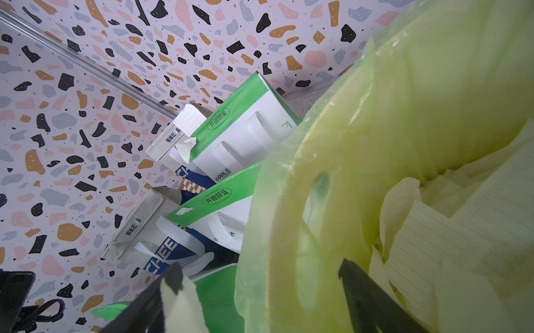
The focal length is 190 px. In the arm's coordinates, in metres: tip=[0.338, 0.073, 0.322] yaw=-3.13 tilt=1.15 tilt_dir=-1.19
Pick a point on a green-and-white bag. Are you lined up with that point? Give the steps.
Green-and-white bag: at (245, 130)
Spot straight below the gripper: (268, 272)
Error right in the picture: about -0.108 m
Error up in the picture: about 0.206 m
Picture right, in the arm's axes = (cos(yaw), sin(yaw)) = (cos(-3.13), sin(-3.13)) = (-1.000, -0.012)
Picture up, in the arm's axes = (-sin(yaw), cos(yaw)) = (0.012, -1.000)
Move = error right * picture right + error up * picture up = -0.108 * (-1.000, -0.012) + 0.206 * (0.012, -1.000) = (0.110, -0.205) m
Target = tip + move = (0.338, 0.073) + (0.110, -0.205) = (0.448, -0.132) m
Distance to move = sqrt(0.110^2 + (-0.205)^2) = 0.233 m
Lined up (within 0.02 m)? 0.233 >= 0.02, so no
